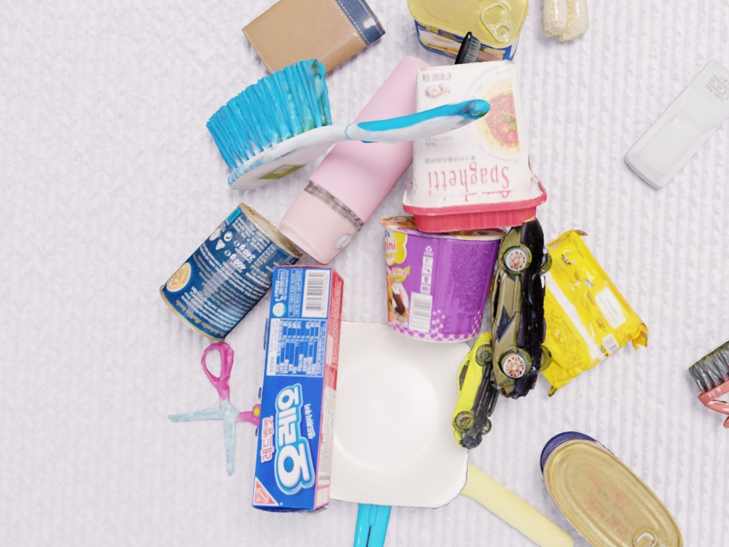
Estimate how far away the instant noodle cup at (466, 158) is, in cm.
57.2
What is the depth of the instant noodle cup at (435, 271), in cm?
62.5
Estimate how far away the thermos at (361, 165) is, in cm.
64.3
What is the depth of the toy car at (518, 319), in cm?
59.8
